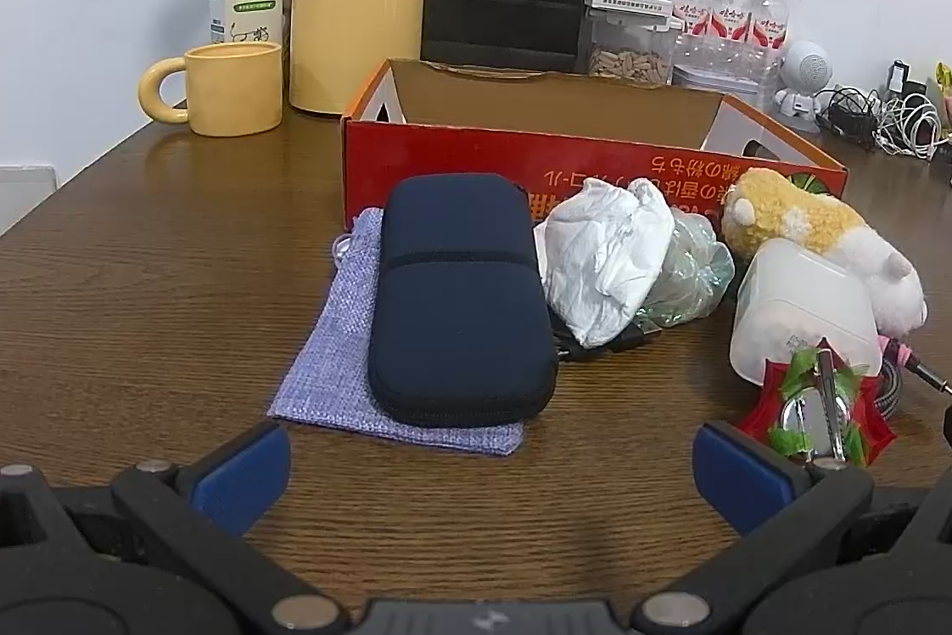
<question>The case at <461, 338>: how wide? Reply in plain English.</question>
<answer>The case at <461, 338> has a width of 6.9 cm.</answer>
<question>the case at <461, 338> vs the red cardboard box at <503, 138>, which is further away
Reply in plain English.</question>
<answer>Between the case at <461, 338> and the red cardboard box at <503, 138>, the one lying at greater depth is the red cardboard box.</answer>
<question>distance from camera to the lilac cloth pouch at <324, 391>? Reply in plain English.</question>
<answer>The distance from the camera to the lilac cloth pouch at <324, 391> is 24.3 cm.</answer>
